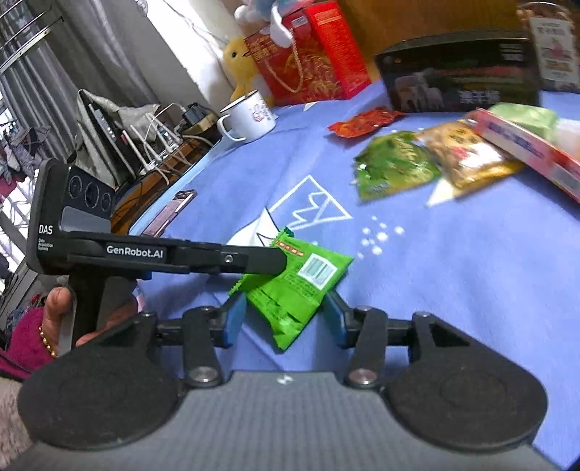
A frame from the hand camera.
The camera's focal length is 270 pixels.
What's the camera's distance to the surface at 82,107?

Approximately 60.0 cm.

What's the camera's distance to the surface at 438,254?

Approximately 13.9 cm.

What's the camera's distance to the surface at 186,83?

Approximately 71.1 cm.

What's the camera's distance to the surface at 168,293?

Approximately 25.8 cm.

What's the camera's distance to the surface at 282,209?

Approximately 25.6 cm.

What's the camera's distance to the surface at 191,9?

Approximately 59.4 cm.

